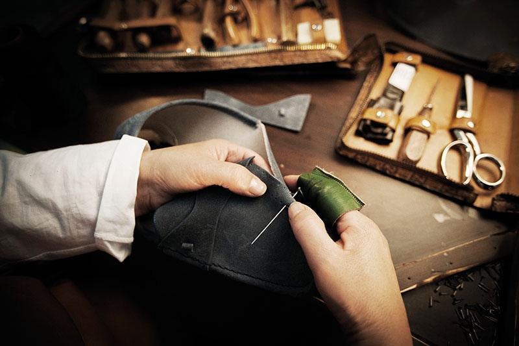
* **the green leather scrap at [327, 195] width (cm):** 4.1
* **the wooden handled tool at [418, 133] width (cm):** 3.4
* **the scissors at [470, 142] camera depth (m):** 0.461
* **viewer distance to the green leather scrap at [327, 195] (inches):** 13.2
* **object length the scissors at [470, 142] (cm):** 15.3
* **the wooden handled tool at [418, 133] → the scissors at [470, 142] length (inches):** 2.9
